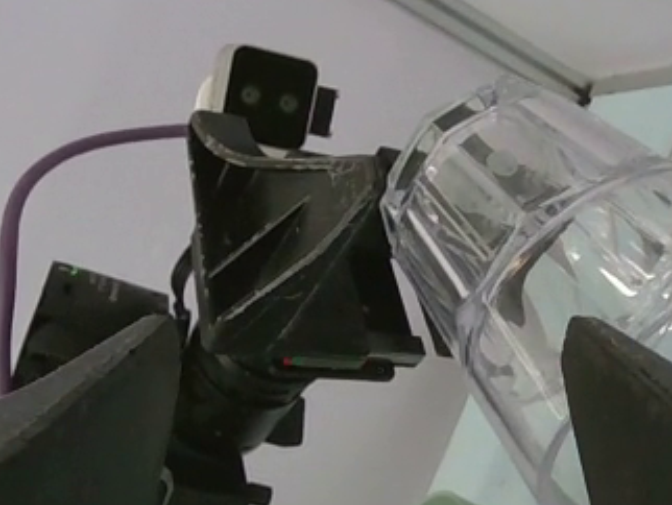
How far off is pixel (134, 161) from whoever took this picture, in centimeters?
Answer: 74.2
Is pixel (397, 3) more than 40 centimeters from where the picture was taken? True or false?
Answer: True.
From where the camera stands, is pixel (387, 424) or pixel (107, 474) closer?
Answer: pixel (107, 474)
